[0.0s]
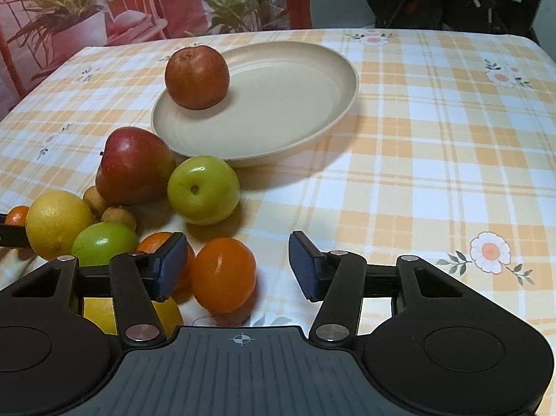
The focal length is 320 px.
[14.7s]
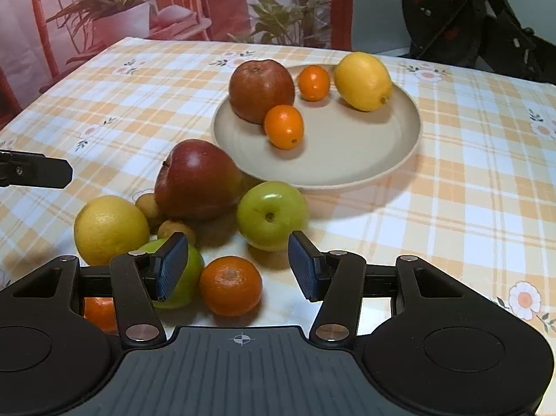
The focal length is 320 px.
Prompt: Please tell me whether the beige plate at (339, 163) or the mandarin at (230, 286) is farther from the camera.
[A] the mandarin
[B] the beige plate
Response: B

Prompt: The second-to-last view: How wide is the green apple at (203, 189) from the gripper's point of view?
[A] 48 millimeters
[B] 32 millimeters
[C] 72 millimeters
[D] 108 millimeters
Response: A

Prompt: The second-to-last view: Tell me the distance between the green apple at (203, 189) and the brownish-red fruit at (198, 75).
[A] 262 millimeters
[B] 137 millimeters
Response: B

